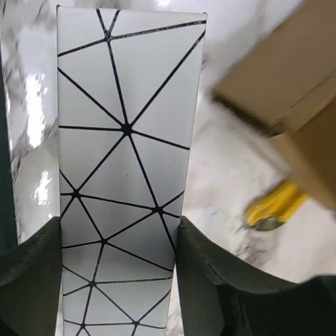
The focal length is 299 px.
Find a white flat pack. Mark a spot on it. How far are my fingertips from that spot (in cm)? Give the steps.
Where the fingertips would meet: at (121, 223), depth ≈ 14.9 cm
White flat pack: at (124, 190), depth ≈ 12.5 cm
Ahead = object depth - fingertip depth = 12.5 - 14.9 = -2.4 cm
Right of the fingertips ≈ 0.3 cm
Down from the fingertips ≈ -1.7 cm
Distance = √(ahead² + right² + down²) = √((-2.4)² + 0.3² + (-1.7)²) = 3.0 cm
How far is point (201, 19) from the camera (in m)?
0.10
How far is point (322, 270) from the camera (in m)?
0.28
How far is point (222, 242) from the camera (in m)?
0.26
